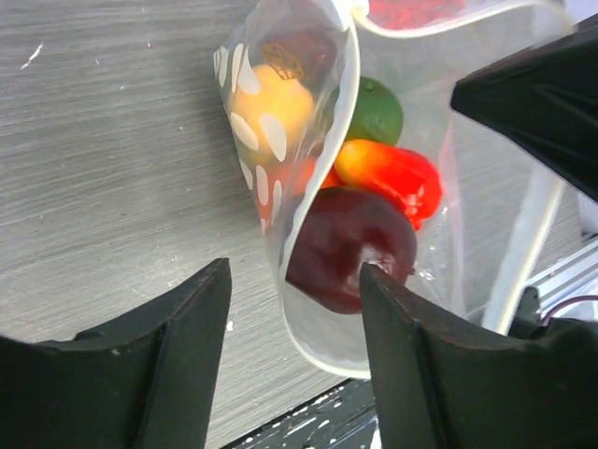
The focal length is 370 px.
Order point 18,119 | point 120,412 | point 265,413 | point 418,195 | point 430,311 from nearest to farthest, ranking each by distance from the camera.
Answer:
point 120,412
point 430,311
point 418,195
point 18,119
point 265,413

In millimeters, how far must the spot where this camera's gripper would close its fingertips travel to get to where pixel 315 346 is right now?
44

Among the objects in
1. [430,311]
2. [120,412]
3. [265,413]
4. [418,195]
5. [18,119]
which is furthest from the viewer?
[265,413]

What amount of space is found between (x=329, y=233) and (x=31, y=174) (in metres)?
0.235

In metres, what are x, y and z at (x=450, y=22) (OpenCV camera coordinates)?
(0.049, -0.065, 0.117)

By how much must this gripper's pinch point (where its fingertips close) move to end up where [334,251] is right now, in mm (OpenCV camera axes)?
(21, -4, 47)

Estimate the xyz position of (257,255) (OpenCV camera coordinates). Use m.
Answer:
(-0.041, 0.029, 0.358)

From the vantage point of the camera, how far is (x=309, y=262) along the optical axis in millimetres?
199

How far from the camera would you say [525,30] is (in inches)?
5.18

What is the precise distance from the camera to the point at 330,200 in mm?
211

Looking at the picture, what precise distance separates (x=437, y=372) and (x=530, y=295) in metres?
0.577

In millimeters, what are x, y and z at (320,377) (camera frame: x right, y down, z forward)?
(24, 167, 404)

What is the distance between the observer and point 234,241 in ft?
1.139

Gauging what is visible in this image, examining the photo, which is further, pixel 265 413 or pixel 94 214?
pixel 265 413

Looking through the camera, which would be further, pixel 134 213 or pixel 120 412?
pixel 134 213

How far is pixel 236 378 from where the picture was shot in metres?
0.360

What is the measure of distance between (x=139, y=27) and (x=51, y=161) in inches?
5.05

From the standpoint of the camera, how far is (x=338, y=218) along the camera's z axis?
20.3 centimetres

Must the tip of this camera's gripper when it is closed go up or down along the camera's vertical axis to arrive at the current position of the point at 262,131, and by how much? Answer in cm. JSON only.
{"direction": "up", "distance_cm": 7.2}

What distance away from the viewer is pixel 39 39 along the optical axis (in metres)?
0.268

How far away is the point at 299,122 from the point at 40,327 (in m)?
0.266

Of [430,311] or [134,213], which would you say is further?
[134,213]

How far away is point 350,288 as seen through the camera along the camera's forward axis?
0.194 m

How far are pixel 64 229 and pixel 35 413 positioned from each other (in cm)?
28.7

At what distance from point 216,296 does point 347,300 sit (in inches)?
3.63

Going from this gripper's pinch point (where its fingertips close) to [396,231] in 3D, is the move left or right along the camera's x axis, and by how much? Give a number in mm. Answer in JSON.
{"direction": "right", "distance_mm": 57}

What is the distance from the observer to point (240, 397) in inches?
14.34
